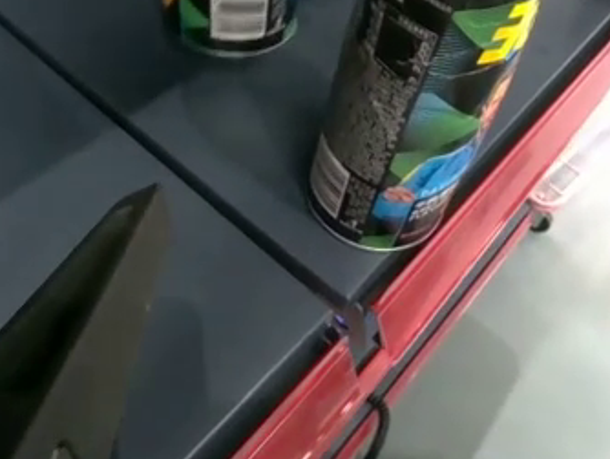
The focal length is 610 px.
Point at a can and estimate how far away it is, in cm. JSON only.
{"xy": [446, 8], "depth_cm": 16.6}
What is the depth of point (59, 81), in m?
0.29
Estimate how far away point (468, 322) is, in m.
1.32
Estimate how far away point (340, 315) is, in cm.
25.7
